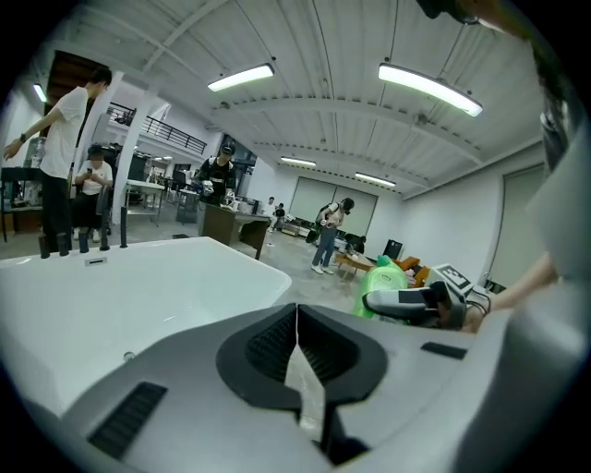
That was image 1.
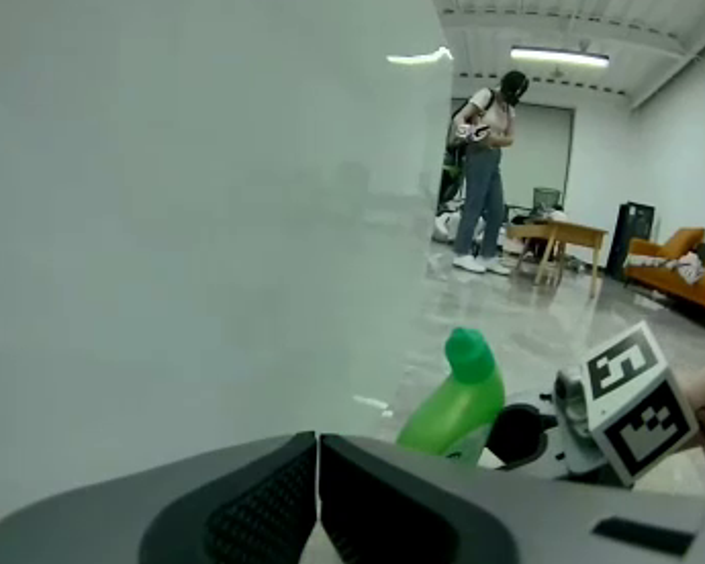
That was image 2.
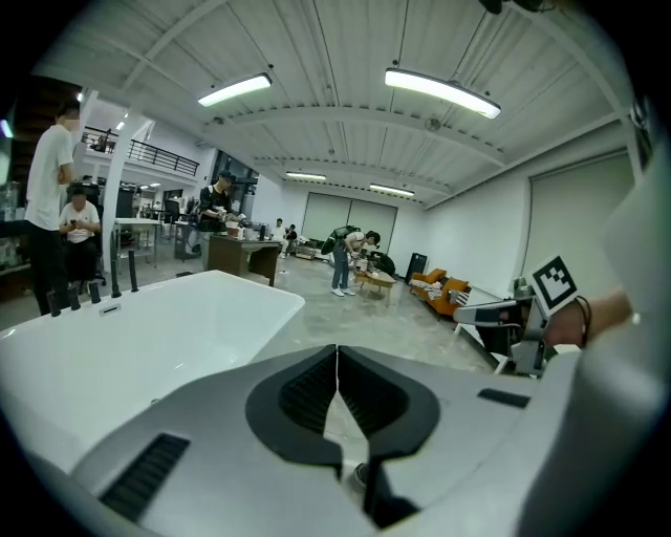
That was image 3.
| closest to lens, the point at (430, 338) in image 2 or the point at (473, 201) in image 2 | The point at (430, 338) in image 2 |
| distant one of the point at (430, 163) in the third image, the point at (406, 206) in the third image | The point at (406, 206) in the third image |
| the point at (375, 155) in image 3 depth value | 3.03 m |
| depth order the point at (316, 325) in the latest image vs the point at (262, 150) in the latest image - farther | The point at (262, 150) in the latest image |
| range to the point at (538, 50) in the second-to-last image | 2.98 m |
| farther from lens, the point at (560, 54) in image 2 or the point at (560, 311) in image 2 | The point at (560, 54) in image 2 |
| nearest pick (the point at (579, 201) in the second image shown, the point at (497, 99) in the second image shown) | The point at (497, 99) in the second image shown |
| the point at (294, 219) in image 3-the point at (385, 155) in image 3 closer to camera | The point at (385, 155) in image 3 |
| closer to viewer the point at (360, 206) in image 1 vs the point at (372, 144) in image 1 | The point at (372, 144) in image 1 |
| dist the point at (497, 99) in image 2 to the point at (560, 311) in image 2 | 1.51 m |
